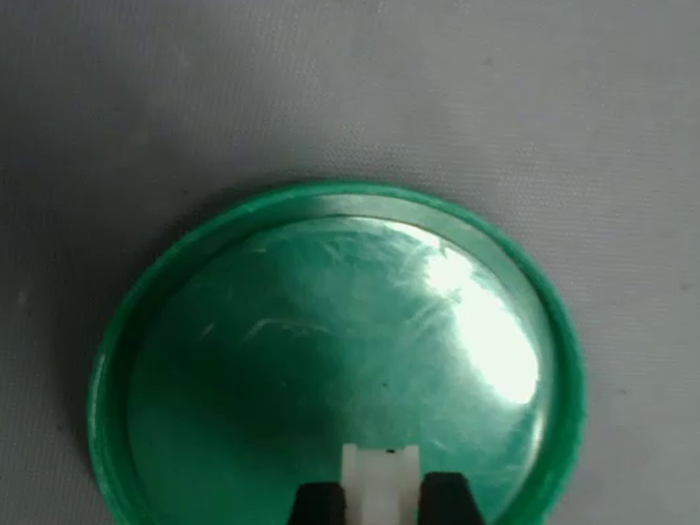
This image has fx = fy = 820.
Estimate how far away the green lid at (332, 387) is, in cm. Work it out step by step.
Actual size ≈ 8.9 cm
Edge pixels: (88, 437), (575, 338)
Size in the image = √((575 - 88)² + (437 - 338)²) = 497 px
Depth = focal length · actual size / size in the image = 820 · 8.9 / 497 = 14.7 cm
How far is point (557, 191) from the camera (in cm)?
14.3
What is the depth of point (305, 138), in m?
0.14
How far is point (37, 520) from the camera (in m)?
0.16
